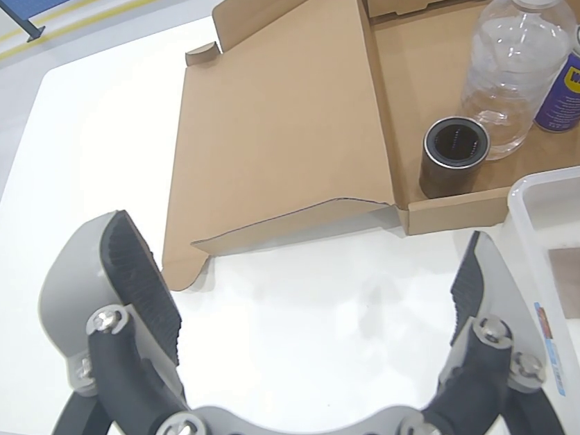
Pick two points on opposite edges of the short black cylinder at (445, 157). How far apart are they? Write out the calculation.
Physical size ≈ 4.5 cm
Edge pixels: (422, 154), (481, 162)
Apparent size = √((481 - 422)² + (162 - 154)²) = 60 px
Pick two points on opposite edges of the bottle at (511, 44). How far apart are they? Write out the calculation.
Physical size ≈ 6.3 cm
Edge pixels: (476, 25), (559, 70)
Apparent size = √((559 - 476)² + (70 - 25)²) = 94 px
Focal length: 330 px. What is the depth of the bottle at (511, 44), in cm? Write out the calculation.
Distance from the camera = focal length · physical size / apparent size = 330 · 6.3 / 94 = 22.1 cm
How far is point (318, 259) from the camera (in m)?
0.34
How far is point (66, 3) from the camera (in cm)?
244.1
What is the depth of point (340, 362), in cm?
29.7
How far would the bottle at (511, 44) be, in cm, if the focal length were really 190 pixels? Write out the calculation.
Distance from the camera = focal length · physical size / apparent size = 190 · 6.3 / 94 = 12.7 cm
